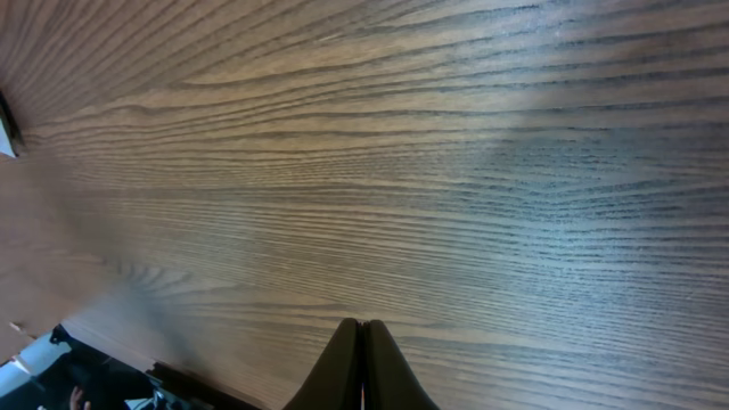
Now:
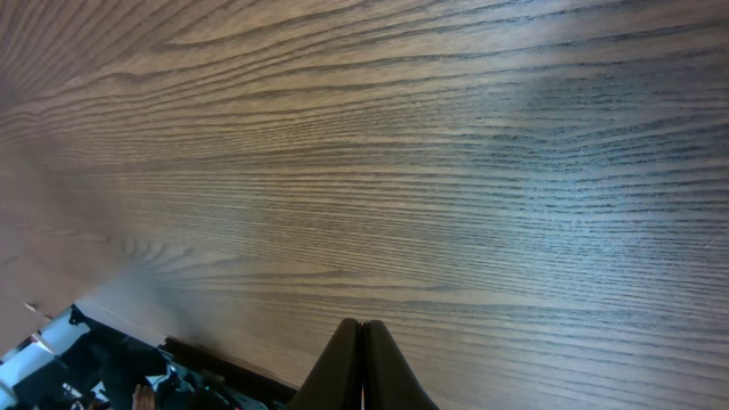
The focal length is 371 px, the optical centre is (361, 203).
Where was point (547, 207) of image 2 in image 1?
[539, 254]
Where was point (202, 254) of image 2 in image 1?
[200, 281]
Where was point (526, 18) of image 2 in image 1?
[521, 85]
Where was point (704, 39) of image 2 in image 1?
[678, 115]
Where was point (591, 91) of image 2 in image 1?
[580, 152]
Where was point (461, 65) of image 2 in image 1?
[462, 121]
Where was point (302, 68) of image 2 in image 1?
[311, 114]
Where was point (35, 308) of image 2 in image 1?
[21, 327]
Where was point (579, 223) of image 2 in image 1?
[569, 270]
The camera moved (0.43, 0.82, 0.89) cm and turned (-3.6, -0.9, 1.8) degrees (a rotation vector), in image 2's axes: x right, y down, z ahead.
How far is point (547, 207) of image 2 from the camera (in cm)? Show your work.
Match in image 1: (539, 254)
Lens distortion: small
Corrected for the turn = (539, 254) rotated by (3.6, 0.9, -1.8) degrees = (546, 225)
Disparity in y = 225 - 207 = 18 px
Pixels from centre = 225 - 203 = 22 px
Depth = (focal length * move down - pixels from centre * move ahead) / disparity = (371 * 0.82 - 22 * 0.89) / 18 = (304.22 - 19.58) / 18 = 284.64 / 18 = 15.8 cm
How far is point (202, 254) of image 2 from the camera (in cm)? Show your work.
Match in image 1: (200, 281)
Lens distortion: small
Corrected for the turn = (200, 281) rotated by (3.6, 0.9, -1.8) degrees = (211, 261)
Disparity in x = 211 - 202 = 9 px, too small to triangulate
Estimated depth ≈ 34.4 cm
